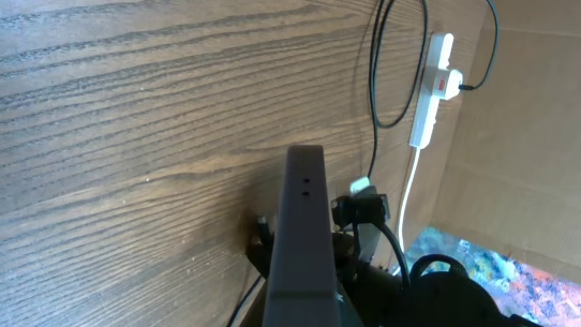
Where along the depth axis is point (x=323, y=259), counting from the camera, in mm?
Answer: It's roughly 82 mm from the lens.
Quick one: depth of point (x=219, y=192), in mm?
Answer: About 289 mm from the camera.
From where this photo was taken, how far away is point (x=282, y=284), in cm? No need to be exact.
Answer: I'd estimate 8 cm.
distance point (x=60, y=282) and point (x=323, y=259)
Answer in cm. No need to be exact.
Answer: About 19 cm apart.
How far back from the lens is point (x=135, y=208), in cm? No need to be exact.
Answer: Roughly 23 cm.
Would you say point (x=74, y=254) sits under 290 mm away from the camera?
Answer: Yep
